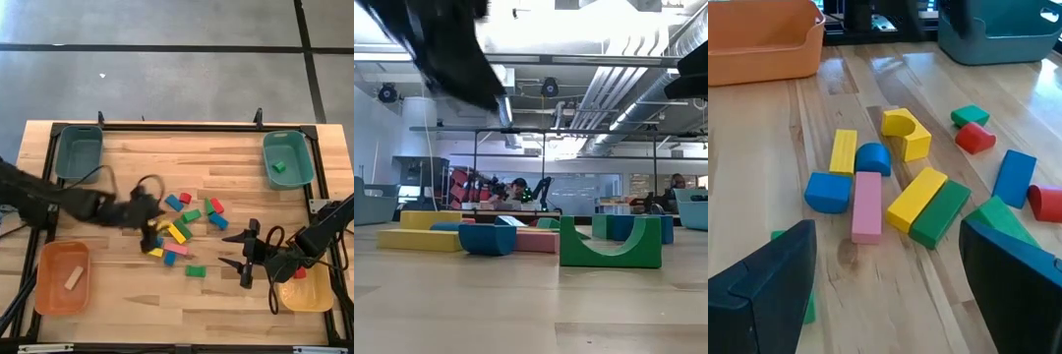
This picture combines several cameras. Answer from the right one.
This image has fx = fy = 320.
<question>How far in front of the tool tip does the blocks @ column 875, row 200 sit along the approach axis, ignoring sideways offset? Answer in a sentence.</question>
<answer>To be level with the blocks @ column 875, row 200, the gripper must still advance 6.5 in.</answer>
